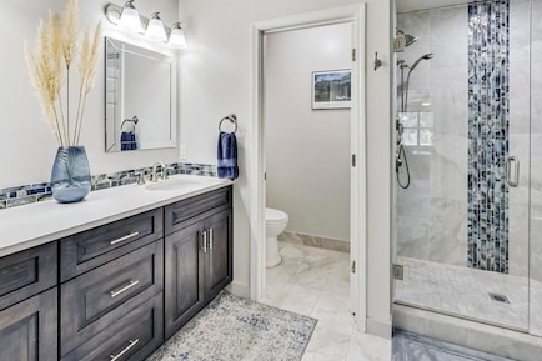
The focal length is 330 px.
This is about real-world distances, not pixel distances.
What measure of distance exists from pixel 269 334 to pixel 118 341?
924 mm

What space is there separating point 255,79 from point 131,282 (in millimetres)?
1580

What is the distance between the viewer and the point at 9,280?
3.44ft

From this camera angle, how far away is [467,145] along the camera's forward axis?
3.02 m

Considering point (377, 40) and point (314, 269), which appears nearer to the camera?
point (377, 40)

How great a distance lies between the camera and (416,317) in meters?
2.19

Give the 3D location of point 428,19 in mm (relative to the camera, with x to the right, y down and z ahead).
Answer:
(1360, -1403, 3021)

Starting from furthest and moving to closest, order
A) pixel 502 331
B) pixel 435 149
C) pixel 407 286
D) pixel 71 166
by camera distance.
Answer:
pixel 435 149 > pixel 407 286 > pixel 502 331 > pixel 71 166

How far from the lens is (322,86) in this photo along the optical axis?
11.6ft

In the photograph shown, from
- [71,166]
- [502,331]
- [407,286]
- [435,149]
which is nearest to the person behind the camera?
[71,166]

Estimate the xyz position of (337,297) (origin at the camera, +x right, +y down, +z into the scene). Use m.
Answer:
(0.50, 0.90, 2.58)

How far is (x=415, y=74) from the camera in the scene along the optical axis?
305 cm

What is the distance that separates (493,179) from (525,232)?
49 centimetres

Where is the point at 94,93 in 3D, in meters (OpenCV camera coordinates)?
(-1.10, -0.54, 1.99)

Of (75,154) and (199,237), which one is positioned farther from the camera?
(199,237)

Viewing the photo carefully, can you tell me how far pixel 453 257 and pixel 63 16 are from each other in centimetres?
345

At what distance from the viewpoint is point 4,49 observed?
1.51 m

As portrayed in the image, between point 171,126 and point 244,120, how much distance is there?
0.62 meters

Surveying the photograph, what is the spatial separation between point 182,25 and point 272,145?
63.4 inches

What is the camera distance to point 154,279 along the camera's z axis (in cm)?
175

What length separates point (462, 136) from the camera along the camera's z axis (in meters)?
3.02

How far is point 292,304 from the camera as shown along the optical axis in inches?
97.1

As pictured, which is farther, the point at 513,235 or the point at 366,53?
the point at 513,235
